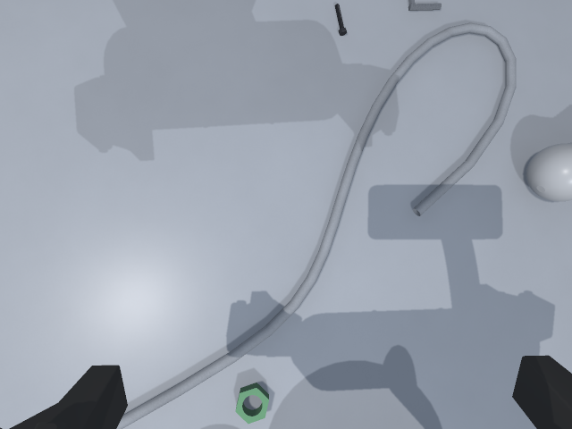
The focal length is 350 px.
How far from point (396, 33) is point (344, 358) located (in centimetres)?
20.7

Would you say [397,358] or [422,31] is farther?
[422,31]

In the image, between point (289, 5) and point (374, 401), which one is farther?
point (289, 5)

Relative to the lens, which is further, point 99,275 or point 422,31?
point 422,31

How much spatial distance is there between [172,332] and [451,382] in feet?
0.53

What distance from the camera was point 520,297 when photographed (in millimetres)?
213

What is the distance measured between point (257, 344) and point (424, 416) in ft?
0.34

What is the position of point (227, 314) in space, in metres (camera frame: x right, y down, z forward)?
(-0.033, 0.056, 0.199)

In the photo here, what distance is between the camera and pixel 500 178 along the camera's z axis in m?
0.22

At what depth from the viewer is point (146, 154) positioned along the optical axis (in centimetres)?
20.8

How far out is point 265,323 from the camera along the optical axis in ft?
0.66

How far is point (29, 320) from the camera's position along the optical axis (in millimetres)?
192

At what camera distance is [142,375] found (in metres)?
0.19

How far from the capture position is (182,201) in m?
0.21

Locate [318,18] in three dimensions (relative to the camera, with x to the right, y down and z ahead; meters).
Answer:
(0.021, -0.127, 0.228)

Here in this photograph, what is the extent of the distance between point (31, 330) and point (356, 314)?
17.9cm

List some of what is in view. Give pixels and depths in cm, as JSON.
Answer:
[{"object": "bolt", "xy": [340, 20], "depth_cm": 22.5}, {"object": "nut", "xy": [252, 413], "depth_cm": 18.9}]

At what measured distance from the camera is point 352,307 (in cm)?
20.5
